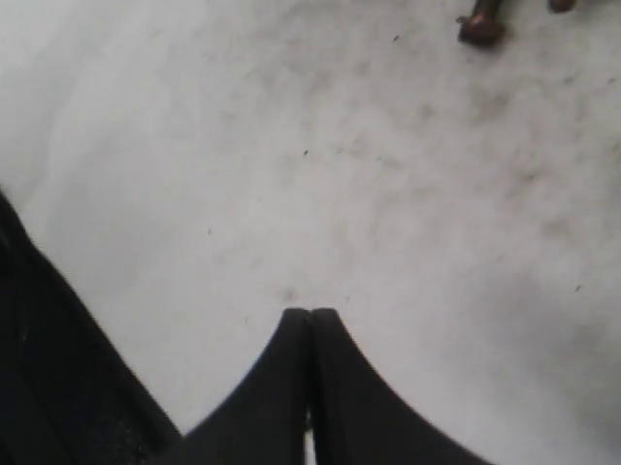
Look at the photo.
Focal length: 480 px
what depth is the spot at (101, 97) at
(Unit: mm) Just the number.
324

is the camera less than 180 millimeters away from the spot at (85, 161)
No

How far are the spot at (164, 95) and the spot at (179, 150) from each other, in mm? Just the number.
37

